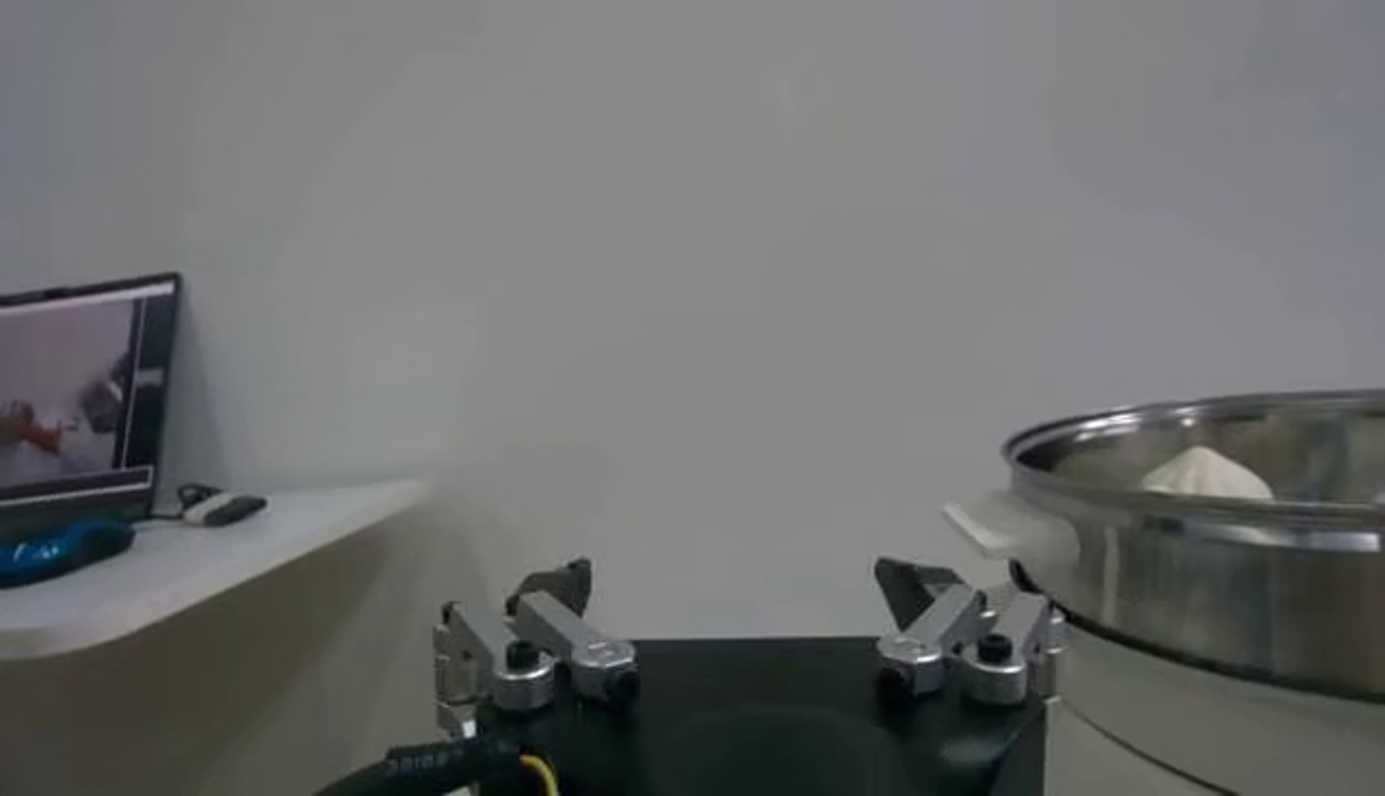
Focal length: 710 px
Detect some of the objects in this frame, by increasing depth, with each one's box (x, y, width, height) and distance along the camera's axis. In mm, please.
stainless steel pot: [948, 392, 437, 307], 266 mm
white steamer base: [1045, 627, 340, 169], 331 mm
blue computer mouse: [0, 519, 136, 69], 466 mm
laptop: [0, 275, 182, 268], 686 mm

